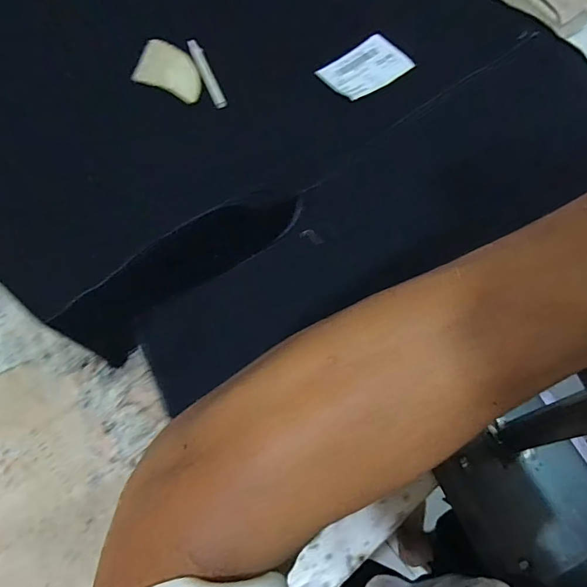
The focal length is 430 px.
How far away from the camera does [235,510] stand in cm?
15.4

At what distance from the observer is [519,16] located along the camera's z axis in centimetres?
63.1

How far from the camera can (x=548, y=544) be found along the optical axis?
1.630ft

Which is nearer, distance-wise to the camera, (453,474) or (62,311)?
(62,311)

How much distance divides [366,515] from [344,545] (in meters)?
0.043

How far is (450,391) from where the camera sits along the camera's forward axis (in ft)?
0.481

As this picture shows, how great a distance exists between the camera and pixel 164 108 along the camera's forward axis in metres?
0.531

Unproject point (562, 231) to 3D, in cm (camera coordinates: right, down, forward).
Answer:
(9.5, -2.2, 15.3)

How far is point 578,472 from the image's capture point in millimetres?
529

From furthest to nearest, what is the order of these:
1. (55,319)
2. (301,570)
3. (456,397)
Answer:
(301,570), (55,319), (456,397)

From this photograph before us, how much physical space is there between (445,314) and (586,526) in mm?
528

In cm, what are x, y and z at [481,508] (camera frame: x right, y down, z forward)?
(22.6, 25.9, 52.2)

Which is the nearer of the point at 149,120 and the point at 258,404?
the point at 258,404

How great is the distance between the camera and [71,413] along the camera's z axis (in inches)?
22.16

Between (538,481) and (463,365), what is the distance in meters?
0.493

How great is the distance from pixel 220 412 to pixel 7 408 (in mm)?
544

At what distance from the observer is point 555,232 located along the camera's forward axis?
0.507ft

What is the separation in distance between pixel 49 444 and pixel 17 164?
0.342 m

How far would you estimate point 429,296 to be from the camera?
154 mm

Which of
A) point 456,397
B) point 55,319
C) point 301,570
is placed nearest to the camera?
point 456,397

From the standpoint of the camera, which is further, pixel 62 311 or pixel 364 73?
pixel 364 73

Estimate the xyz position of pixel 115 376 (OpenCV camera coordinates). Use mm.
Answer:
(-242, 112, 589)

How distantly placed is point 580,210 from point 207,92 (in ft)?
1.611
